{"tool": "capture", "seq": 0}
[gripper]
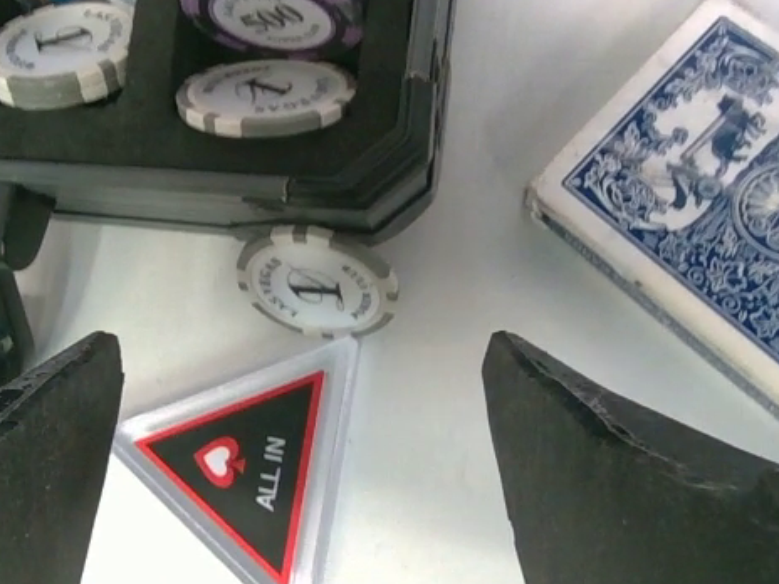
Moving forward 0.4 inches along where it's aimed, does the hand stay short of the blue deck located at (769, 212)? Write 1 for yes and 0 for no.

1

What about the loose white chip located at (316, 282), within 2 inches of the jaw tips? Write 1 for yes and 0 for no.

1

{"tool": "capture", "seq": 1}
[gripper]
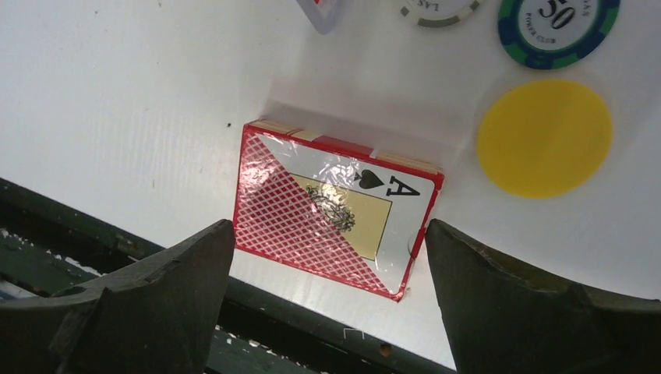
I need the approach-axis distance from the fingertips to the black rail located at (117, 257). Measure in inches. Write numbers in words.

one inch

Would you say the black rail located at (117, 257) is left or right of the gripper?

left

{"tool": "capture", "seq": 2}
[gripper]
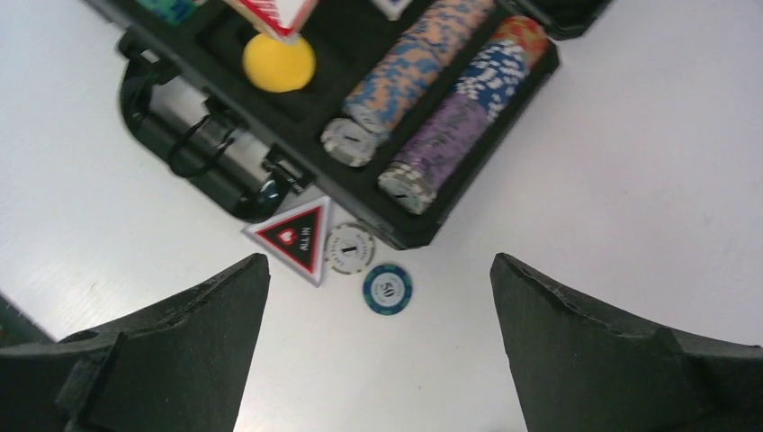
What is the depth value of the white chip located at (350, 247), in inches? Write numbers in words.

twelve inches

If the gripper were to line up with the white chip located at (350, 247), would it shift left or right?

left

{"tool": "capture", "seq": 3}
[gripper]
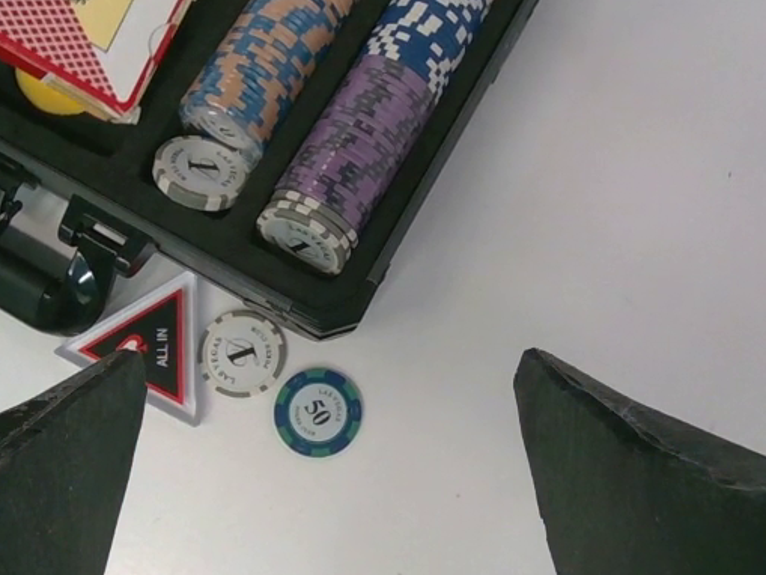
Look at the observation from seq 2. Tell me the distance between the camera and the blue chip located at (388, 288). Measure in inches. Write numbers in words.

twelve inches

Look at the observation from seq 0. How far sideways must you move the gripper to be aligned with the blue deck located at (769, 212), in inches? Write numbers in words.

right: four inches

